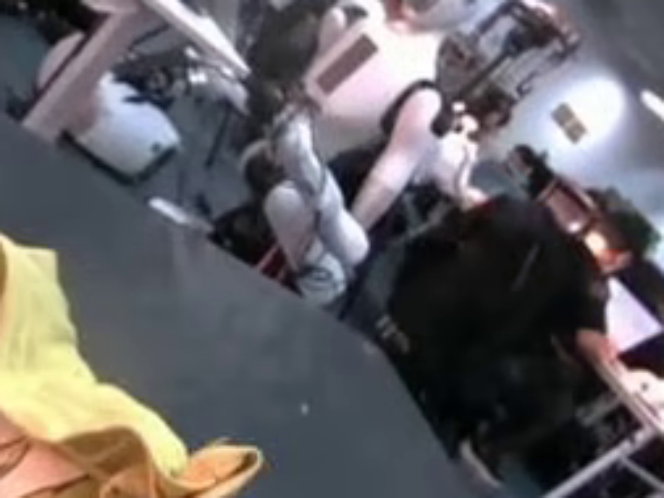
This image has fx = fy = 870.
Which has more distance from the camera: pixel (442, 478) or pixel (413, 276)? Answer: pixel (413, 276)
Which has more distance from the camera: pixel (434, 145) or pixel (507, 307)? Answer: pixel (507, 307)
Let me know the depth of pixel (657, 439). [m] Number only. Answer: 3.36
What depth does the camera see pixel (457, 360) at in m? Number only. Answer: 3.48
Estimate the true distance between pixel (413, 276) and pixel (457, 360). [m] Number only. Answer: 0.40
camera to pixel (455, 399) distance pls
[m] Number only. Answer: 3.53
